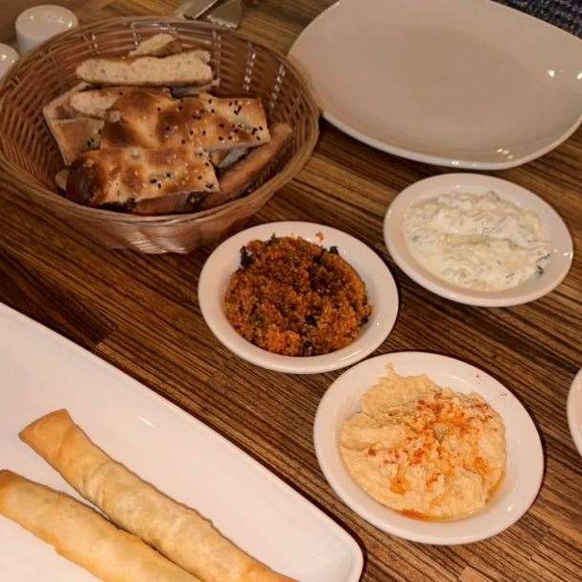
Please work out how wide the small white bowl @ column 453, row 380 is. -> Approximately 11.3cm
What's your best estimate of how long the bread slice @ column 184, row 123 is? -> Approximately 8.6cm
Give the depth of the filo cigar roll @ column 138, row 572 relative to the camera. -> Approximately 44.5cm
